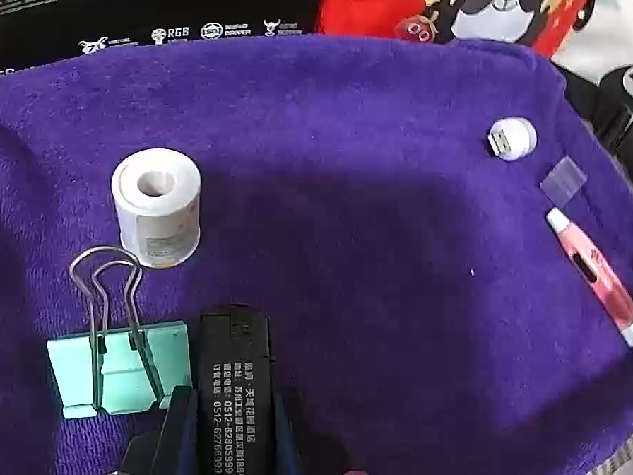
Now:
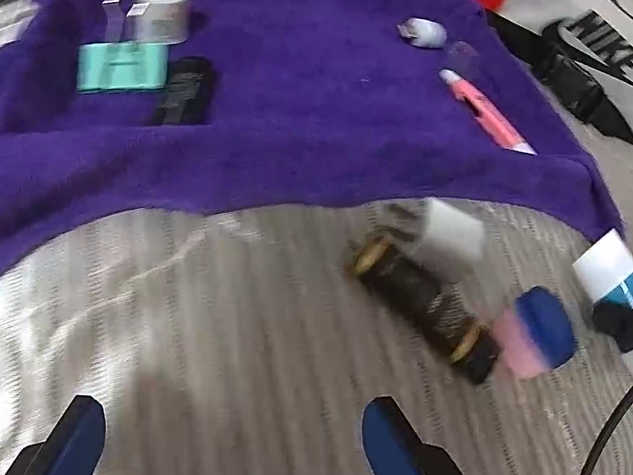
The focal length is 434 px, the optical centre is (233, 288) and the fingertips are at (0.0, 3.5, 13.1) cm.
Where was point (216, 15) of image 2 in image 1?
[236, 168]
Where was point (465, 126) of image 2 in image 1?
[580, 303]
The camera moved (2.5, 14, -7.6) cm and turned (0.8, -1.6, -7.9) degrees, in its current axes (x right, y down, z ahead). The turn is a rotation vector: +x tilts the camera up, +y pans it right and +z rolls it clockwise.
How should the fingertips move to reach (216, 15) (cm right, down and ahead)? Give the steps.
In image 1: (236, 168)
Lens distortion: too large to triangulate
Depth by eye ≈ 25.5 cm
Right of the camera ≈ -1.2 cm
Down from the camera ≈ -18.7 cm
Offset = (right, down, depth) - fingertips = (-1.2, -18.7, 25.5) - (0.0, 3.5, 13.1) = (-1.2, -22.2, 12.4) cm
Between the fingers? no
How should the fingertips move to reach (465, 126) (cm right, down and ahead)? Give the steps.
In image 1: (580, 303)
Lens distortion: too large to triangulate
Depth by eye ≈ 23.8 cm
Right of the camera ≈ 15.1 cm
Down from the camera ≈ -10.6 cm
Offset = (right, down, depth) - fingertips = (15.1, -10.6, 23.8) - (0.0, 3.5, 13.1) = (15.1, -14.1, 10.7) cm
Between the fingers? no
